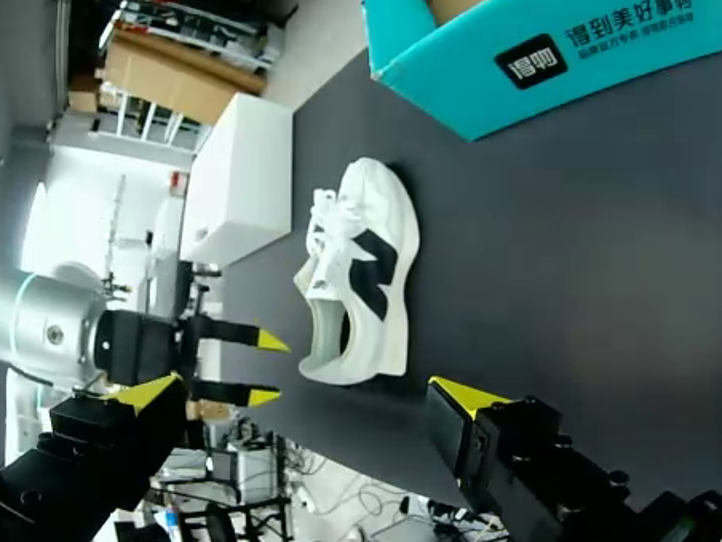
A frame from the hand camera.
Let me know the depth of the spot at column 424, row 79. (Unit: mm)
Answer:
259 mm
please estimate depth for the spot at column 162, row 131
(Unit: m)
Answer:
4.231 m
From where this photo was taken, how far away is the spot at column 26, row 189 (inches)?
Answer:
111.6 in
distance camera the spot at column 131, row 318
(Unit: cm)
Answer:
24.6 cm
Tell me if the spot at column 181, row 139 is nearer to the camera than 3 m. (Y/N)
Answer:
N
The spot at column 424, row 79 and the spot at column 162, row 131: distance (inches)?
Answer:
212.5 in
